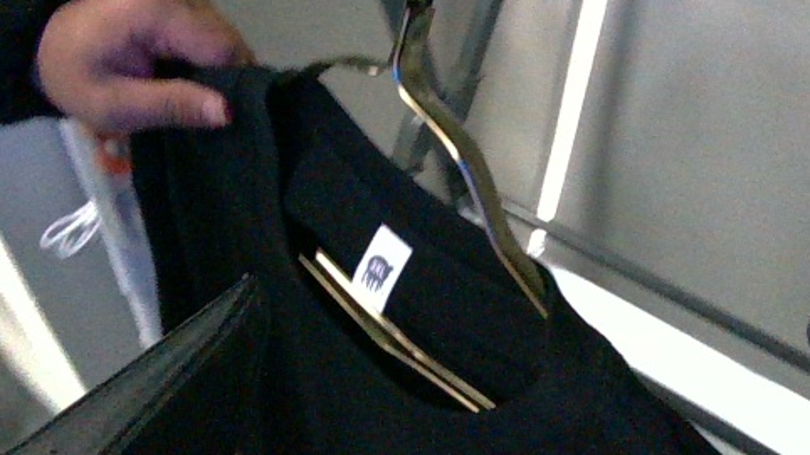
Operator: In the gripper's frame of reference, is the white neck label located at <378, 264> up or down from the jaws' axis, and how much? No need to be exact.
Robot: down by 97 mm
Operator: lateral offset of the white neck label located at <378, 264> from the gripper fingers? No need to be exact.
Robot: left by 47 mm
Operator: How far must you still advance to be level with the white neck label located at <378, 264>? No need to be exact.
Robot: 139 mm
